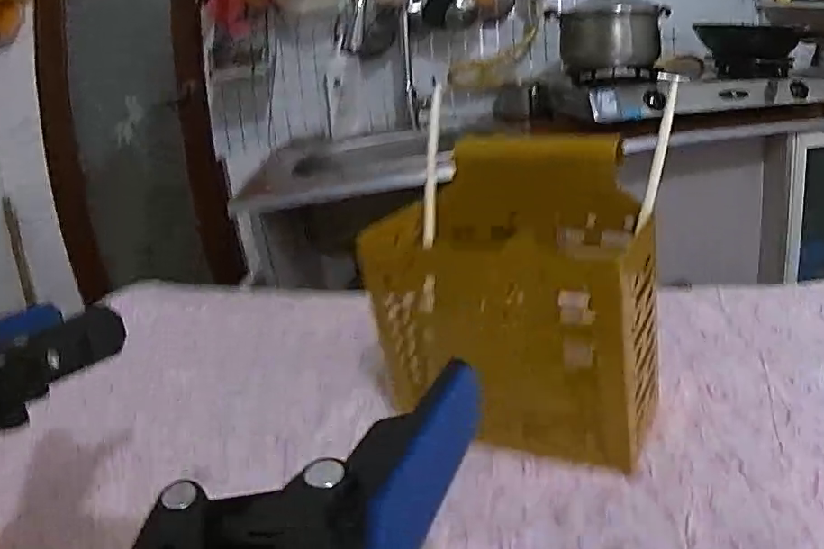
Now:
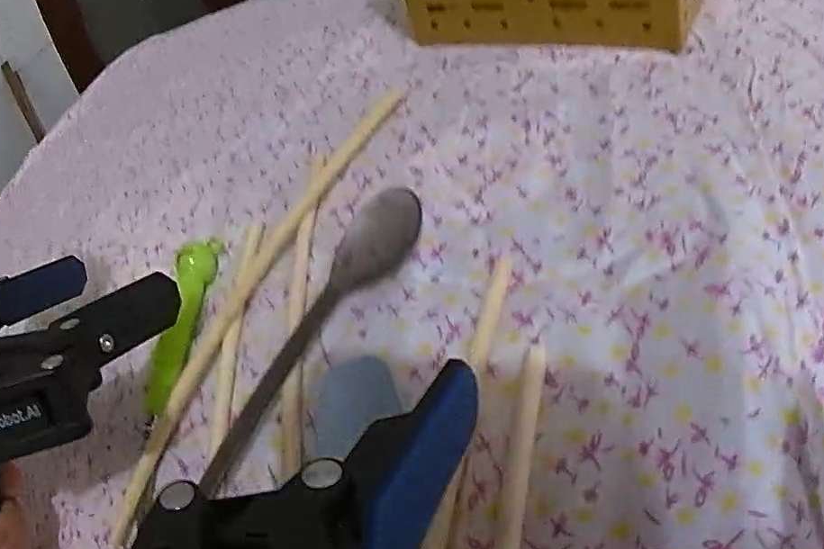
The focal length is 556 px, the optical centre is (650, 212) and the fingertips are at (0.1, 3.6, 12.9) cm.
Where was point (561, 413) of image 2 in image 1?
out of view
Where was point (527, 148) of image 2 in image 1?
out of view
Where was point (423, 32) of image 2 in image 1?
[408, 406]
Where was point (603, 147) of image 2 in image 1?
out of view
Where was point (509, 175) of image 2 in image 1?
out of view
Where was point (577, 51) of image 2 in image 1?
[544, 467]
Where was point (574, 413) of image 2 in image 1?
out of view
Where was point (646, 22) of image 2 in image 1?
[602, 449]
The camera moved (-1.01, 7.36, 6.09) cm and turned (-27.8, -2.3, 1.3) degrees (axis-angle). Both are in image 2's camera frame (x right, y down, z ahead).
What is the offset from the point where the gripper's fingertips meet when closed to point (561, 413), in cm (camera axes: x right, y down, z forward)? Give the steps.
Match in image 1: out of view, so can't triangulate
Estimated depth ~ 13.3 cm
Right of the camera ~ -2.3 cm
Down from the camera ~ 5.1 cm
From the fingertips = (right, down, depth) - fingertips = (-2.3, 5.1, 13.3) - (0.1, 3.6, 12.9) = (-2.4, 1.5, 0.4) cm
If I closed now, would that point be between the fingertips? maybe
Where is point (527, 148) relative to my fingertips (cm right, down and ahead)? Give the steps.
Match in image 1: out of view, so can't triangulate
Estimated depth ~ 20.5 cm
Right of the camera ~ -4.7 cm
Down from the camera ~ -2.4 cm
From the fingertips = (right, down, depth) - fingertips = (-4.7, -2.4, 20.5) - (0.1, 3.6, 12.9) = (-4.8, -6.0, 7.6) cm
If I closed now, would that point be between the fingertips? no
